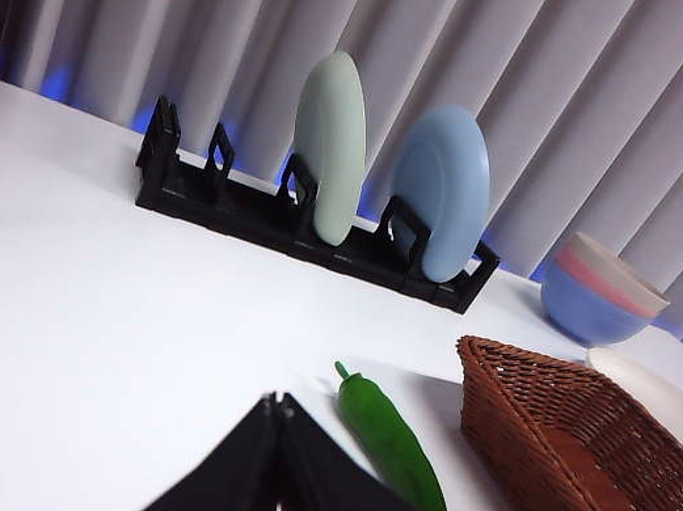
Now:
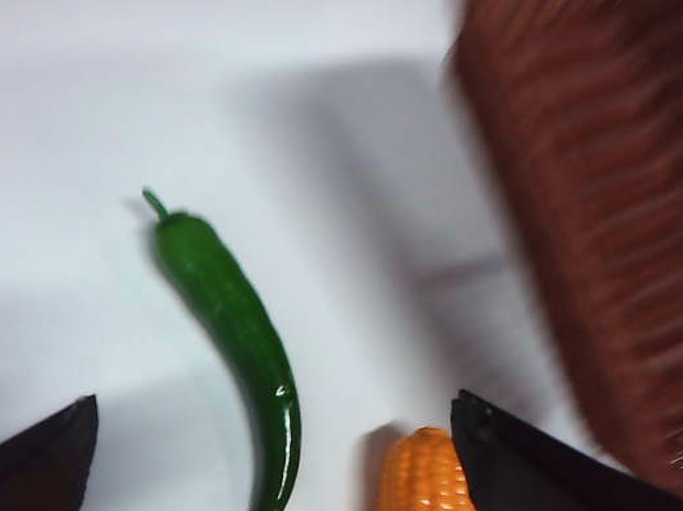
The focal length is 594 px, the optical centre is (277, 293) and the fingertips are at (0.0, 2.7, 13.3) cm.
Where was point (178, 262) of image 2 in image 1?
[355, 402]
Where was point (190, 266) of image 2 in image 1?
[363, 406]
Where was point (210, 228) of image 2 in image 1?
[377, 387]
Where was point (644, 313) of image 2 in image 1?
out of view
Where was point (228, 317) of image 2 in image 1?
[390, 440]
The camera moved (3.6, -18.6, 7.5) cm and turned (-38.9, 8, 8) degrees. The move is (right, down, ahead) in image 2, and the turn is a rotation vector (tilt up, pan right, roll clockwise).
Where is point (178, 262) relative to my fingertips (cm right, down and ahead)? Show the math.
Match in image 1: (355, 402)
Lens distortion: small
Without the rotation = (355, 402) rotated by (38.9, -8, -8) degrees = (257, -36)
Disparity in y = -36 - 262 = -298 px
Pixels from centre = -36 - 293 = -329 px
Depth = (focal length * move down - pixels from centre * move ahead) / disparity = (594 * (-18.6) - (-329) * 7.5) / (-298) = (-11048.4 - (-2467.5)) / (-298) = -8580.9 / (-298) = 28.8 cm
Right of the camera = (x - centre x) * depth / focal length = (178 - 277) * 28.8 / 594 = -4.8 cm
Down from the camera = (y - centre y) * depth / focal length = (262 - 293) * 28.8 / 594 = -1.5 cm
Offset = (right, down, depth) - fingertips = (-4.8, -1.5, 28.8) - (0.0, 2.7, 13.3) = (-4.8, -4.2, 15.5) cm
Between the fingers? no
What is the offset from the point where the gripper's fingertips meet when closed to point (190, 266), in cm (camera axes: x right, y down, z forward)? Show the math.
Match in image 1: (363, 406)
Lens distortion: small
Without the rotation = (363, 406) rotated by (38.9, -8, -8) degrees = (267, -32)
Disparity in y = -32 - 266 = -298 px
Pixels from centre = -32 - 293 = -325 px
Depth = (focal length * move down - pixels from centre * move ahead) / disparity = (594 * (-18.6) - (-325) * 7.5) / (-298) = (-11048.4 - (-2437.5)) / (-298) = -8610.9 / (-298) = 28.9 cm
Right of the camera = (x - centre x) * depth / focal length = (190 - 277) * 28.9 / 594 = -4.2 cm
Down from the camera = (y - centre y) * depth / focal length = (266 - 293) * 28.9 / 594 = -1.3 cm
Offset = (right, down, depth) - fingertips = (-4.2, -1.3, 28.9) - (0.0, 2.7, 13.3) = (-4.2, -4.0, 15.6) cm
Between the fingers? no
